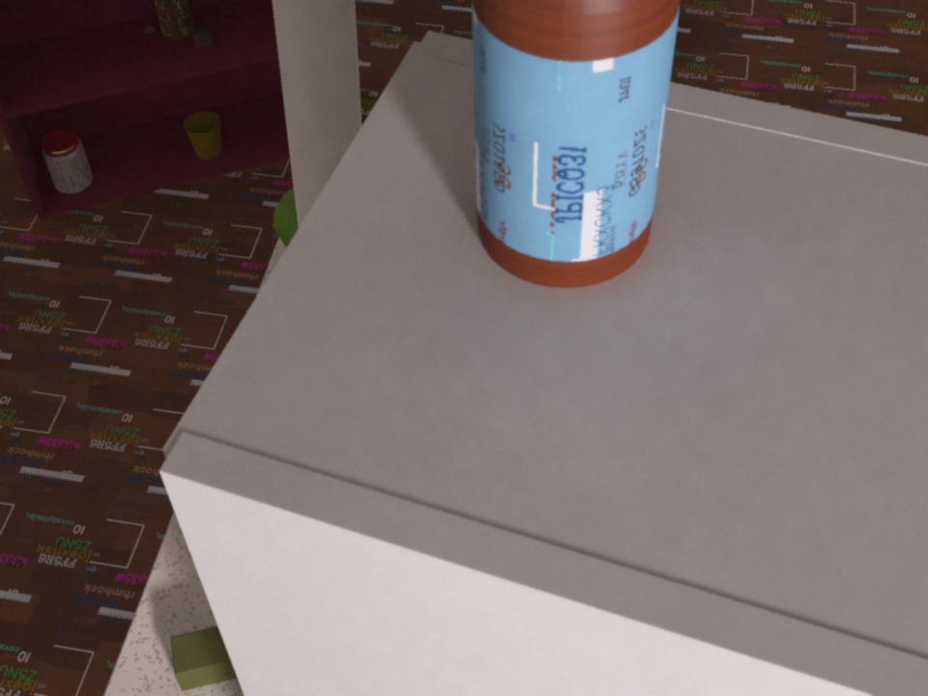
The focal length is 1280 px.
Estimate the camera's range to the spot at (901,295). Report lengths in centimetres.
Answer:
48.1 cm
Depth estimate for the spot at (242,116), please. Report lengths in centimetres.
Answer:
281.6 cm
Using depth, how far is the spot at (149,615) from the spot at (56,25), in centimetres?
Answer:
184.9 cm
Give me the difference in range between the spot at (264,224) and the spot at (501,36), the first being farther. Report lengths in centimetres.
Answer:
221.4 cm
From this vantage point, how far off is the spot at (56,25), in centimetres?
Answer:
256.4 cm
